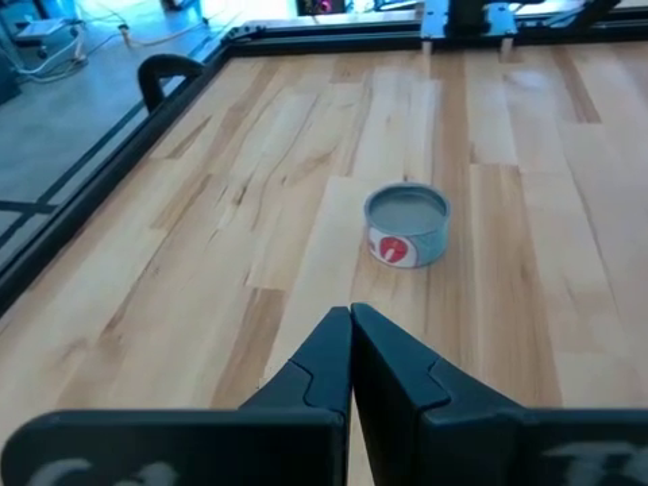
- If I'm looking through this camera, how far away is the can at (x=408, y=207)? Tell me briefly.
- 13.5 inches.
- 1 inch: is the can at (x=408, y=207) wider than that? Reply YES or NO.
- YES
